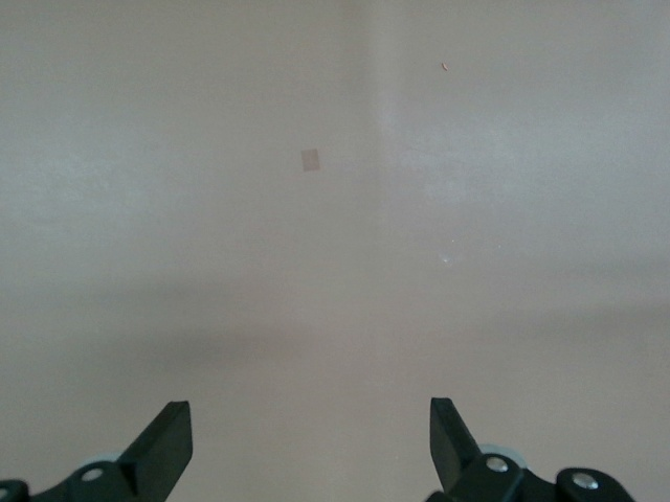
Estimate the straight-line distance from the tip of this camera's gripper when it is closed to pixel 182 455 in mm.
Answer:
50

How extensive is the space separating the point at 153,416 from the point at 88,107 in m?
0.465

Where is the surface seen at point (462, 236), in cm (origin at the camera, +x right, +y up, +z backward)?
(18.3, 2.8, -60.0)

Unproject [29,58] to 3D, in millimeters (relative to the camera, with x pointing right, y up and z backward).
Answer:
(-428, 275, -560)

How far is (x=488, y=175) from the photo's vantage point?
59.2 centimetres

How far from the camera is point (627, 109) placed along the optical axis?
58.7cm

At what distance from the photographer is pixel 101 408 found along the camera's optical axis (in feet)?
2.011

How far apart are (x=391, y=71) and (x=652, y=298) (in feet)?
1.719

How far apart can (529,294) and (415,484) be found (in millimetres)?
348

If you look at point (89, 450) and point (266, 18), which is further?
point (89, 450)

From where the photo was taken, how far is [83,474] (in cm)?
10.3

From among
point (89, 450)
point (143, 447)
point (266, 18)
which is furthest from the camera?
point (89, 450)

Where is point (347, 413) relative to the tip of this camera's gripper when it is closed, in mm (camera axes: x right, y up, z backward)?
(24, -181, -458)

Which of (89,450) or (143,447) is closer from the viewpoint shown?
(143,447)

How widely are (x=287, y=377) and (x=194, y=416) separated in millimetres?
156

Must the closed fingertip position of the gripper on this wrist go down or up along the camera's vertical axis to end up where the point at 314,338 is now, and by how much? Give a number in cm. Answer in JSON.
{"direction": "down", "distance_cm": 6.2}

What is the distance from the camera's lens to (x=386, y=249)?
60.0 centimetres

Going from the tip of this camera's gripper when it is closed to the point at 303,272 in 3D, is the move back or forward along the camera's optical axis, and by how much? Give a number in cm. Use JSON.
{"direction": "forward", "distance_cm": 43.6}

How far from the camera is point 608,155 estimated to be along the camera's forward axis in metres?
0.593

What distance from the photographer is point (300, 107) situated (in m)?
0.577

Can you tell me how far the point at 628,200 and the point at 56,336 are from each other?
2.885 ft

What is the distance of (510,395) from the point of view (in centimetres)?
62.6

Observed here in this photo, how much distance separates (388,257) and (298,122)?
0.769 feet

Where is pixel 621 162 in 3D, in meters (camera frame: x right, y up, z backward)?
(0.419, 0.138, -0.594)

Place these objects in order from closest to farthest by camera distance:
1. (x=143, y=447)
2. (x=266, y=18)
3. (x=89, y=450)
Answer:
1. (x=143, y=447)
2. (x=266, y=18)
3. (x=89, y=450)

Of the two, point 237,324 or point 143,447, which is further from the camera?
point 237,324

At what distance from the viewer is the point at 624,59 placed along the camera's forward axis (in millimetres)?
580
